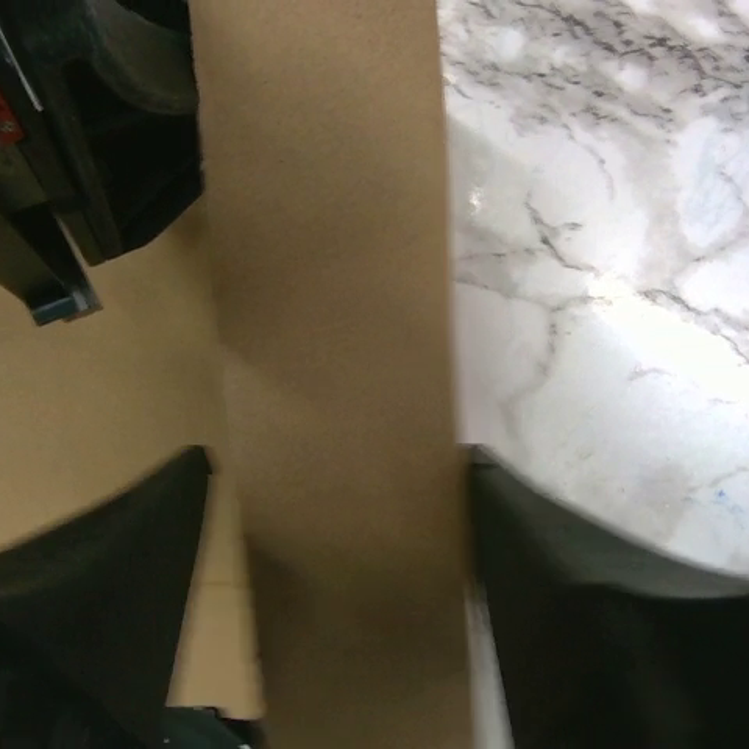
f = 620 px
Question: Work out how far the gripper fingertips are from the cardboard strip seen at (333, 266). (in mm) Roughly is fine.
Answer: about 50 mm

